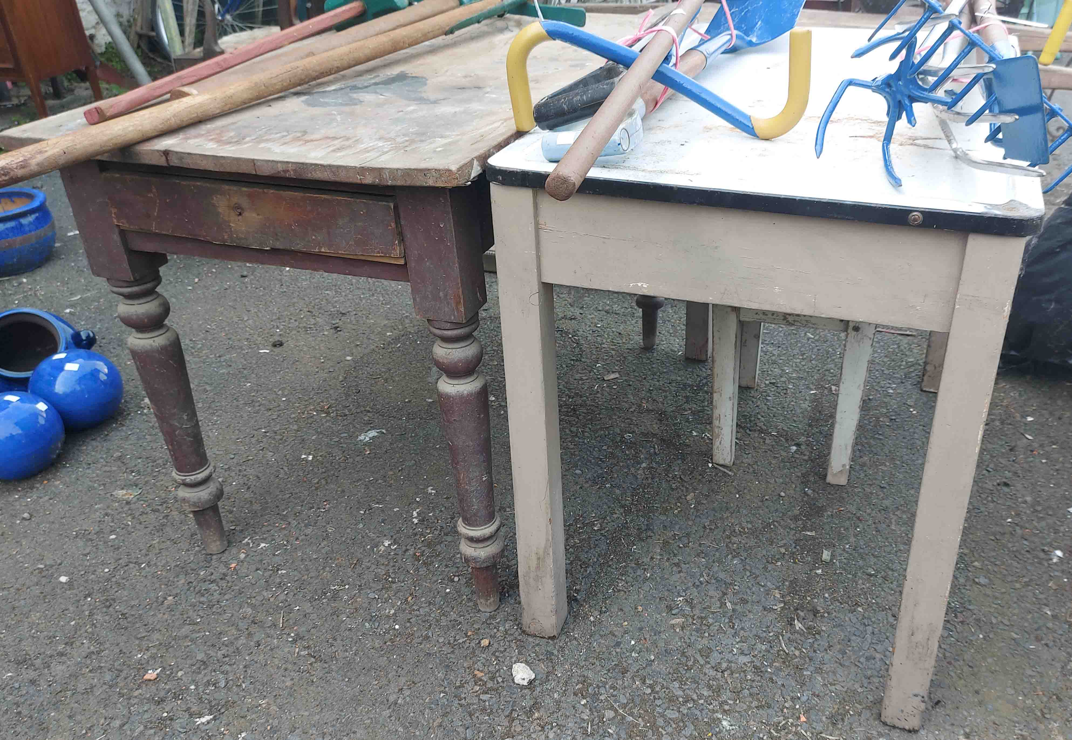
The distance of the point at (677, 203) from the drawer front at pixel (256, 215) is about 0.63 meters.
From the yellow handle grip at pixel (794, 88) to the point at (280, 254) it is 0.79 meters.
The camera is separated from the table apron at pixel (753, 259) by 1.53 meters.
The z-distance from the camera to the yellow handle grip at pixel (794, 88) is 1.51 meters.
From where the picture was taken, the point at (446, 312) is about 1.70 meters away.
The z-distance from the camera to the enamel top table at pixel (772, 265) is 1.53 meters.
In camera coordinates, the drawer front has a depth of 1.74 meters.
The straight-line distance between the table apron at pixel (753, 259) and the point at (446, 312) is 0.44 meters.
